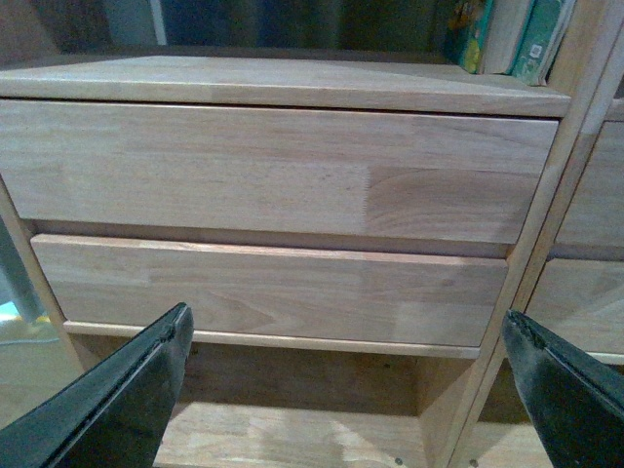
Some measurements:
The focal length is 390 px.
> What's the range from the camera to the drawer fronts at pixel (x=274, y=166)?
38.5cm.
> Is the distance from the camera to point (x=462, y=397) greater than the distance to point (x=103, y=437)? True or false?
True.
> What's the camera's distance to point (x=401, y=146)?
36.5cm.
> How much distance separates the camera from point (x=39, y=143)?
39.2cm.
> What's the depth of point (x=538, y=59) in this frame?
37.0cm.
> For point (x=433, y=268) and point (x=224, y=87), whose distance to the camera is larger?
Point (x=433, y=268).
